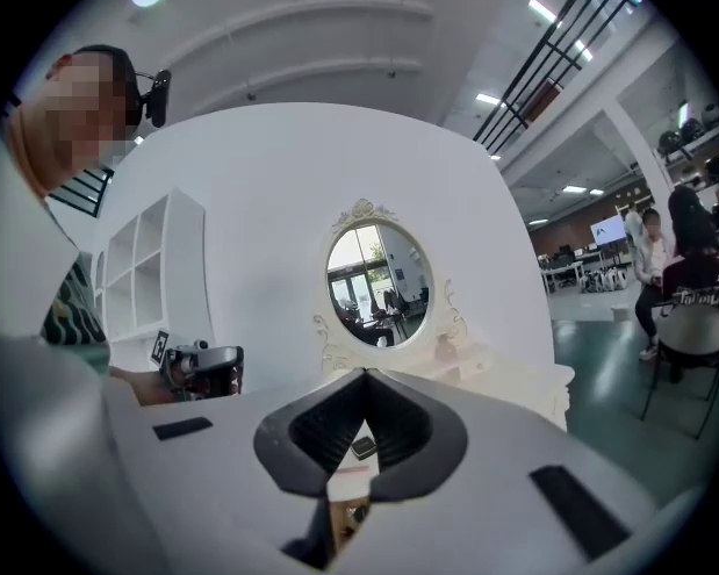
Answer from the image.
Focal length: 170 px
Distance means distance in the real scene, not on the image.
Going straight from the point at (519, 242) to the point at (218, 172) covers 187.9 centimetres.
distance from the point at (283, 326) to the point at (396, 234) is roughly 67.0 centimetres
Seen from the camera, the point at (418, 224) lies at a depth of 76.8 centimetres.
Seen from the camera, the point at (396, 234) lies at a depth of 81.1 centimetres.
The point at (339, 157) and the point at (418, 224) sit about 55.9 centimetres from each other.
The point at (519, 242) sits 81.8 centimetres from the camera.
From the lens, the point at (474, 213) is about 80.7 centimetres away.
